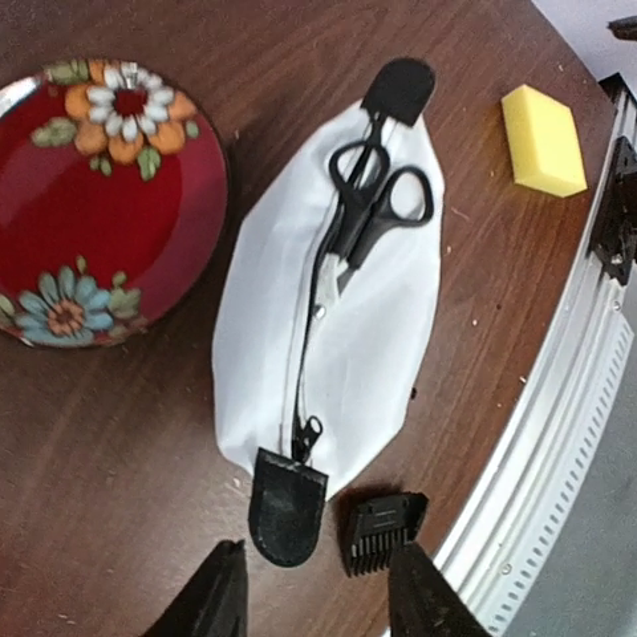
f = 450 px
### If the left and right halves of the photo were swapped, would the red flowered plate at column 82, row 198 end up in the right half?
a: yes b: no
a

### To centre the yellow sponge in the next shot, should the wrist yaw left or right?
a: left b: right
b

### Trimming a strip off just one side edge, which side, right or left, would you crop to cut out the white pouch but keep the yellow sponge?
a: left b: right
a

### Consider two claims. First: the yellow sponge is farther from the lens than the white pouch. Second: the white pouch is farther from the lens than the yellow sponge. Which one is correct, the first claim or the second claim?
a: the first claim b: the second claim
a

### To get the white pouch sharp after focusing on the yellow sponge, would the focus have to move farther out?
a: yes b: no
b

